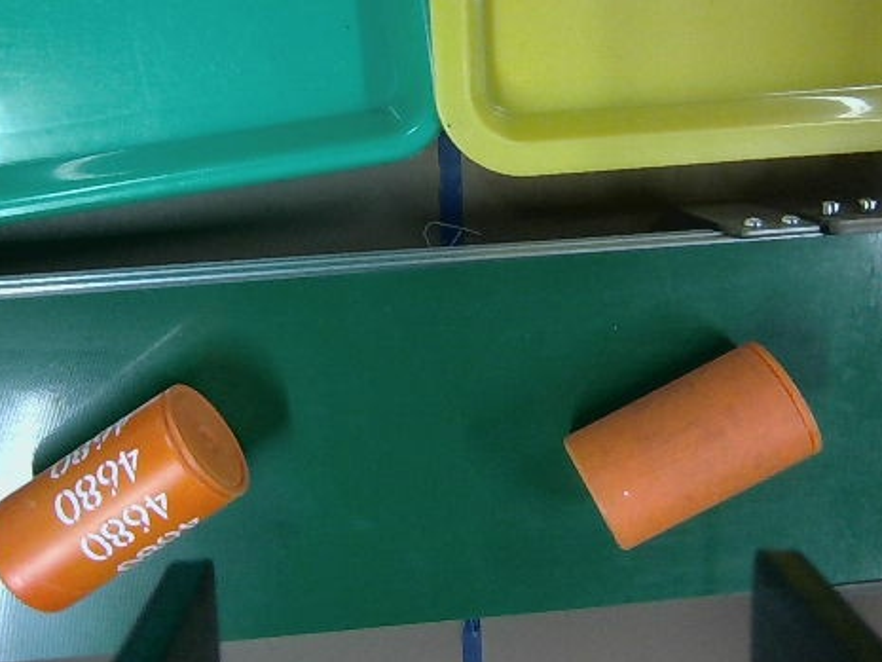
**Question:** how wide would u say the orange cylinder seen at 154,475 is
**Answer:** 4.5 cm

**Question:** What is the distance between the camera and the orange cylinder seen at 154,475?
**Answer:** 29.5 cm

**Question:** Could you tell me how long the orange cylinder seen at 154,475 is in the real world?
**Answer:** 9.0 cm

